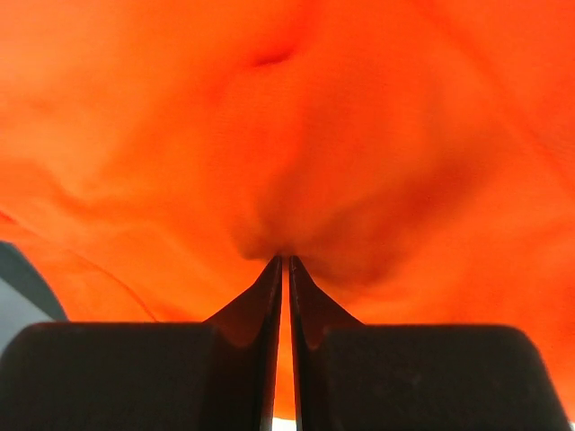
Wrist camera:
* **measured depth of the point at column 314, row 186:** 5.0 inches
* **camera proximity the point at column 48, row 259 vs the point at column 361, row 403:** The point at column 361, row 403
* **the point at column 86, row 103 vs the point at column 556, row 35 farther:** The point at column 86, row 103
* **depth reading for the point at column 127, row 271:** 7.9 inches
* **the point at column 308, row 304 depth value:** 3.6 inches
